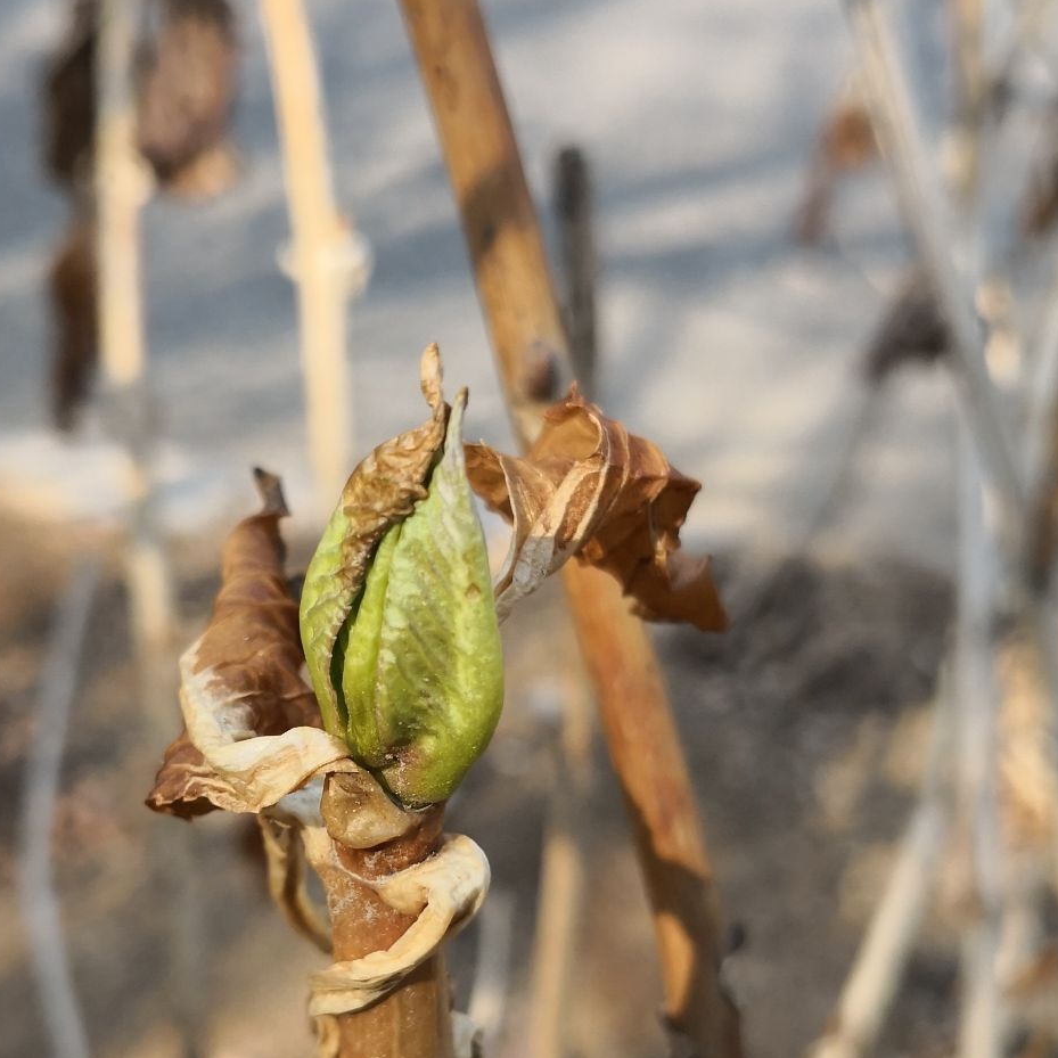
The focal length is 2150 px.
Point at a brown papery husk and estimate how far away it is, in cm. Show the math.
Pixel: (245, 656)
Endpoints: (203, 814), (277, 478)
Apparent size = √((277 − 203)² + (814 − 478)²) = 344 px
True size ≈ 2.6 cm
Depth = focal length × true size ÷ apparent size = 2150 × 2.6 ÷ 344 = 16.2 cm
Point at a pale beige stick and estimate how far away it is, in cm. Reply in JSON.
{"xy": [136, 448], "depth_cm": 29.7}
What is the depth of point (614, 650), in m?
0.189
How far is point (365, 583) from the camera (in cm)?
14.5
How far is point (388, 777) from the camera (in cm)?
15.0
